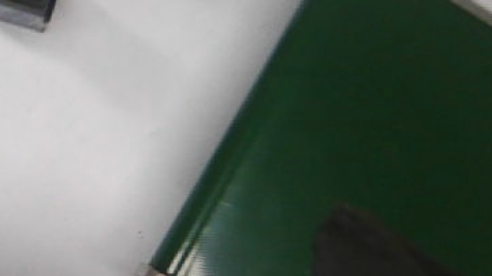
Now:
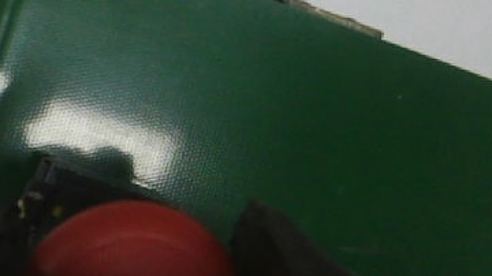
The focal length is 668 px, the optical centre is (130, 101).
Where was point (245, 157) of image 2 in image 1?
[470, 144]
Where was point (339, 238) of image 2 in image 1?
out of view
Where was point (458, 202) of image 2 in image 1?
out of view
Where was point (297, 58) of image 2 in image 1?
out of view
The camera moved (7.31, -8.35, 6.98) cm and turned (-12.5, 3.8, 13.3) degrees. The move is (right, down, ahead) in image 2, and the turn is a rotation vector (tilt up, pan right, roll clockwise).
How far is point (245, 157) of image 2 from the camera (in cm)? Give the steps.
In image 1: (470, 144)
Lens distortion: small
Corrected for the turn = (470, 144) rotated by (12.5, -3.8, -13.3) degrees = (407, -75)
Disparity in y = -75 - 157 = -232 px
Pixels from centre = -75 - 101 = -176 px
Depth = (focal length * move down - pixels from centre * move ahead) / disparity = (668 * (-8.35) - (-176) * 6.98) / (-232) = (-5577.8 - (-1228.48)) / (-232) = -4349.32 / (-232) = 18.7 cm
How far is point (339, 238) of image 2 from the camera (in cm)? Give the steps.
In image 1: out of view, so can't triangulate
Estimated depth ≈ 19.3 cm
